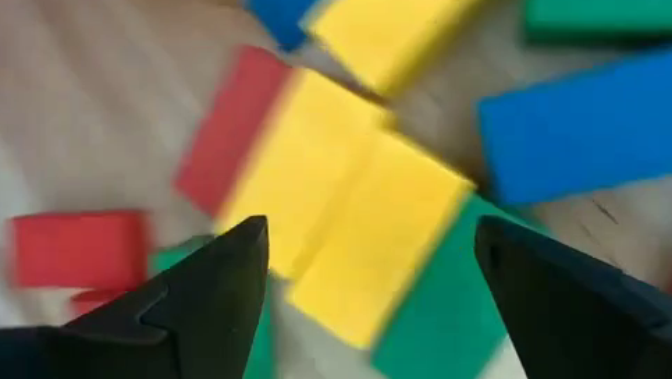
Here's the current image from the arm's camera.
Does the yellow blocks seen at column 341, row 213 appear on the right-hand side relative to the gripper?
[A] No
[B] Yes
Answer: A
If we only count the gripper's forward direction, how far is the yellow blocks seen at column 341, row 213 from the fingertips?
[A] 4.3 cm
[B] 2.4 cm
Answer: B
